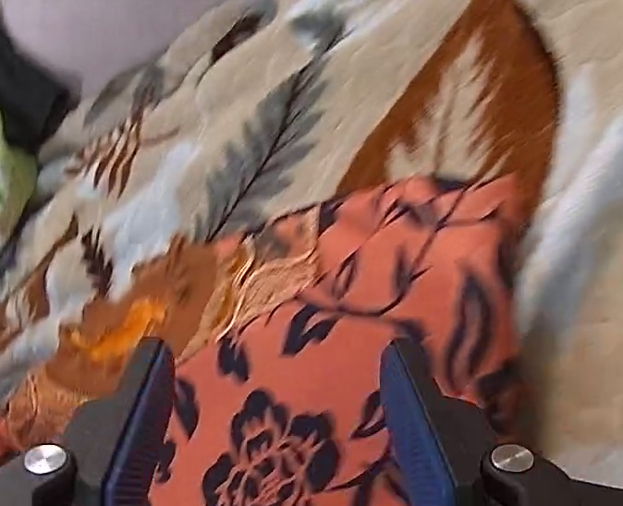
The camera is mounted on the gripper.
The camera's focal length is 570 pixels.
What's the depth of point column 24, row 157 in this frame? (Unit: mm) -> 535 millimetres
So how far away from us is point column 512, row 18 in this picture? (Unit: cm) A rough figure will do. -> 25 centimetres
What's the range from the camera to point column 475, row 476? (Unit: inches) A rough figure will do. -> 3 inches
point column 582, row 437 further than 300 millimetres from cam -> no
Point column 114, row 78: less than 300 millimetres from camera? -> no
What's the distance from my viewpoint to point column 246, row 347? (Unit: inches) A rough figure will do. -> 10 inches
